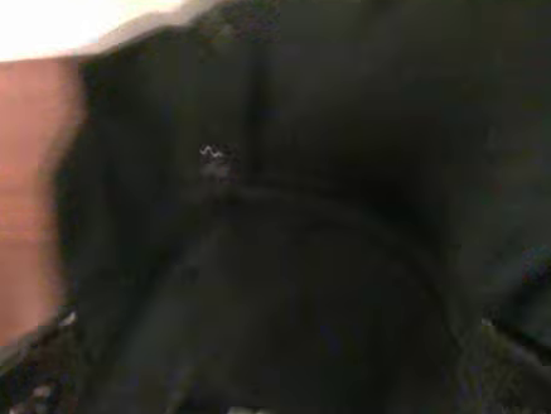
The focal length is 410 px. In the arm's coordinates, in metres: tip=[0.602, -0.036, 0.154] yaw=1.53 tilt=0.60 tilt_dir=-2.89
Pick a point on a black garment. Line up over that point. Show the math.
Black garment: at (424, 96)
Where the gripper would land: (327, 282)
Error right in the picture: about 0.059 m
Error up in the picture: about 0.108 m
Picture right, in the arm's axes = (cos(yaw), sin(yaw)) = (cos(1.53), sin(1.53)) = (0.041, 0.999)
Picture up, in the arm's axes = (-sin(yaw), cos(yaw)) = (-0.999, 0.041)
Move = error right * picture right + error up * picture up = 0.059 * (0.041, 0.999) + 0.108 * (-0.999, 0.041) = (-0.105, 0.063) m
Target = tip + move = (0.602, -0.036) + (-0.105, 0.063) = (0.497, 0.027) m
Length of the move = sqrt((-0.105)^2 + 0.063^2) = 0.122 m
Lined up before the move (within 0.02 m)? 0.122 >= 0.02, so no
